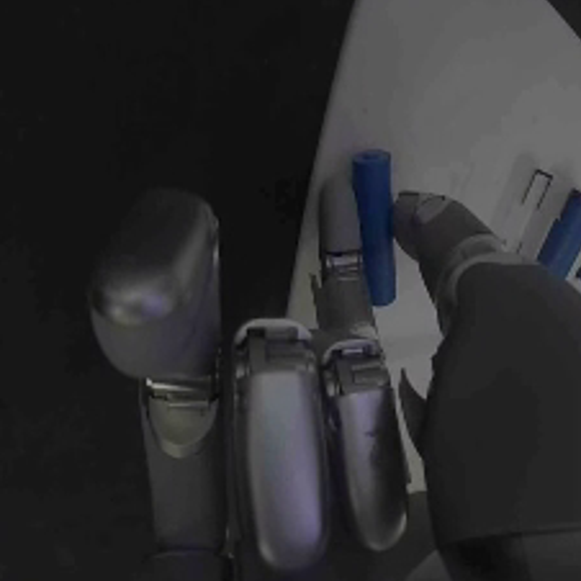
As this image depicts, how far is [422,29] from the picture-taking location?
110 mm

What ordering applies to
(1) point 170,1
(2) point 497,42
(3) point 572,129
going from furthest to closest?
1. (3) point 572,129
2. (2) point 497,42
3. (1) point 170,1

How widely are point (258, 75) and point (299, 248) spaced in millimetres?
57

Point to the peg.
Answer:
[374, 219]

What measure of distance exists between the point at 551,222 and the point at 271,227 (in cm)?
16.5

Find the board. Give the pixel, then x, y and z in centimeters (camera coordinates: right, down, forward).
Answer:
(497,16), at (8.0, -9.7, 11.1)

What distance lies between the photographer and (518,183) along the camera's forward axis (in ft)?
0.527

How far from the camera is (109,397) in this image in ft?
0.535

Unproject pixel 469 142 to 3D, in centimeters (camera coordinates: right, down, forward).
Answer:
(8.0, -5.7, 14.0)

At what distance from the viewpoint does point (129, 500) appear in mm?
204

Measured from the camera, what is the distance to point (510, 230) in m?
0.167

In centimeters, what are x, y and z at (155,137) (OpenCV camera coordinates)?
(-4.7, -4.0, 11.2)

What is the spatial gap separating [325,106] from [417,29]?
0.043 metres

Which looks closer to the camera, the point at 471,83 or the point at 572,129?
the point at 471,83

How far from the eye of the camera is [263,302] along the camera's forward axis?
0.505 feet

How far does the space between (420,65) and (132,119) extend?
104 millimetres

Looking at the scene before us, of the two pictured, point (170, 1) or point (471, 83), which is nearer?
point (170, 1)

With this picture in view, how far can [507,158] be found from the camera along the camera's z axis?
0.492 feet

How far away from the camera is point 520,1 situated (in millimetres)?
109
